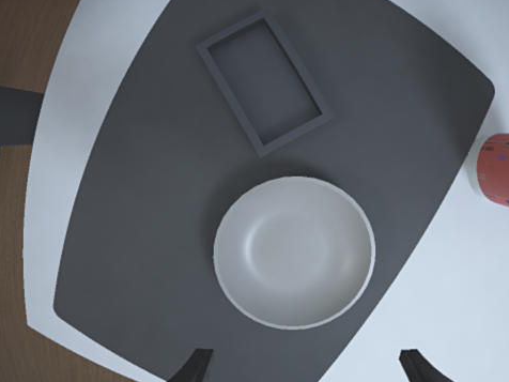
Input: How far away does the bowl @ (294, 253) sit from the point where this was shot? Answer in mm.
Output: 233
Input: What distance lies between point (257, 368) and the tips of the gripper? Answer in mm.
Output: 178
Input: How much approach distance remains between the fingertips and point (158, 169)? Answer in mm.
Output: 125
